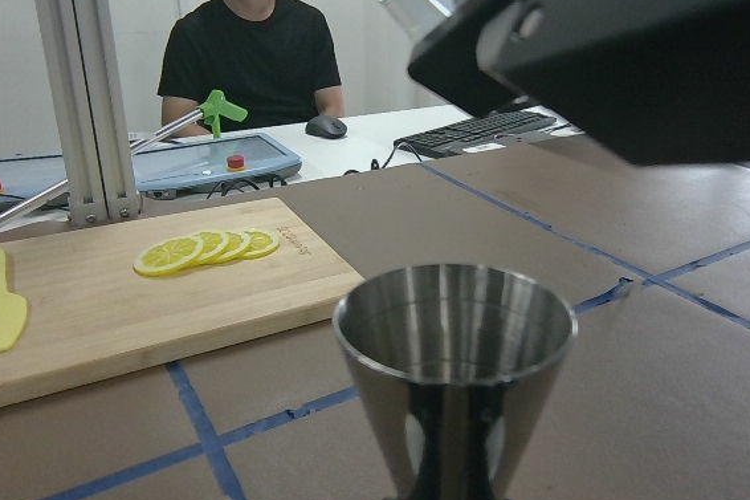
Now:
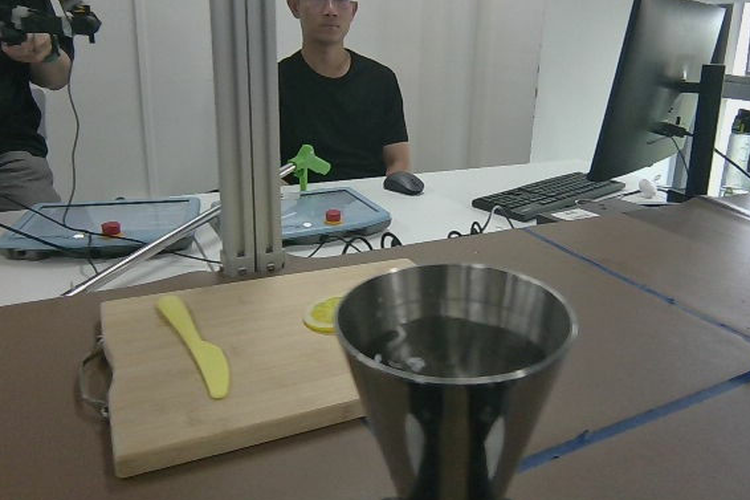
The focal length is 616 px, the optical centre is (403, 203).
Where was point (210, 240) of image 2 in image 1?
hidden
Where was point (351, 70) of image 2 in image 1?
[276, 13]
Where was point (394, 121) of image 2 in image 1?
[324, 65]
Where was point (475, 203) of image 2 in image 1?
[395, 143]
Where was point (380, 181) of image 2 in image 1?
[303, 126]
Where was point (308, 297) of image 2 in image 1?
[148, 242]
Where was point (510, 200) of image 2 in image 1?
[432, 139]
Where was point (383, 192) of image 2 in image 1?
[303, 137]
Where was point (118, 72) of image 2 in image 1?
[39, 27]
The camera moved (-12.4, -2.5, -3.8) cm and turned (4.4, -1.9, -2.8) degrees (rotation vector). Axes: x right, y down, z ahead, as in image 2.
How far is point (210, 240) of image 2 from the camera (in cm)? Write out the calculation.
Same point in image 1: hidden, so can't triangulate
Estimated depth ≈ 107.2 cm
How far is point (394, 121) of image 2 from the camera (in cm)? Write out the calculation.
Same point in image 1: (324, 65)
Lens distortion: small
Corrected for the turn = (324, 65) rotated by (-4.4, 1.9, 2.8) degrees = (351, 111)
Parallax in x = 351 - 394 = -43 px
Pixels from centre = 351 - 403 = -52 px
Depth = (focal length * move right - pixels from centre * move ahead) / parallax = (616 * (-12.4) - (-52) * (-3.8)) / (-43) = (-7638.4 - 197.6) / (-43) = -7836 / (-43) = 182.2 cm
